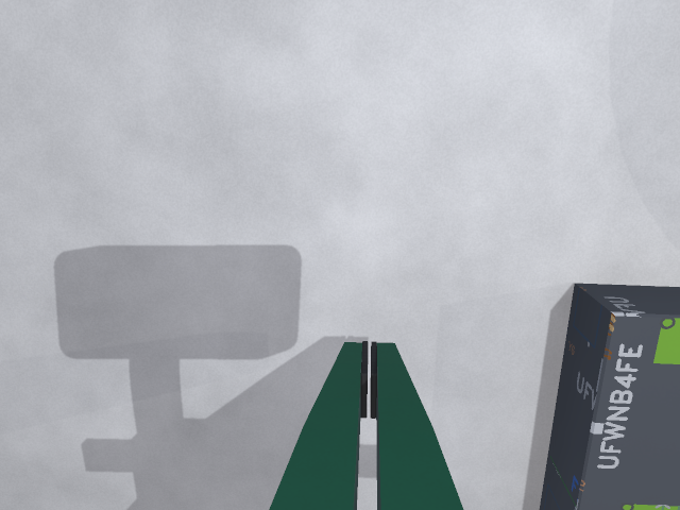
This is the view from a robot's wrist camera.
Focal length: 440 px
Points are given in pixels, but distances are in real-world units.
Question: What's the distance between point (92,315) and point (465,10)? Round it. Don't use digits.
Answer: eighteen centimetres

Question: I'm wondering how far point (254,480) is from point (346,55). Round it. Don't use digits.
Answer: eighteen centimetres

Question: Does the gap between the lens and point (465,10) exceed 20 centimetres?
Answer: nope

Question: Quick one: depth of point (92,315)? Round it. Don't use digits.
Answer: nineteen centimetres

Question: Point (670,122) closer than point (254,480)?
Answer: yep

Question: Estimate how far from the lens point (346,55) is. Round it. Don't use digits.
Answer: fifteen centimetres

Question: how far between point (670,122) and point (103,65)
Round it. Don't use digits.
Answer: twenty centimetres

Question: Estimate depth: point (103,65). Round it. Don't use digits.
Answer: sixteen centimetres

